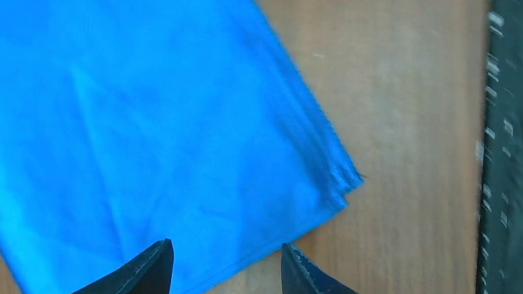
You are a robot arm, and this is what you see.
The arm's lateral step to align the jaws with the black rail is 15 centimetres right.
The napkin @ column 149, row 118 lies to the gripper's left.
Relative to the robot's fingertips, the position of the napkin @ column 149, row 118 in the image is higher.
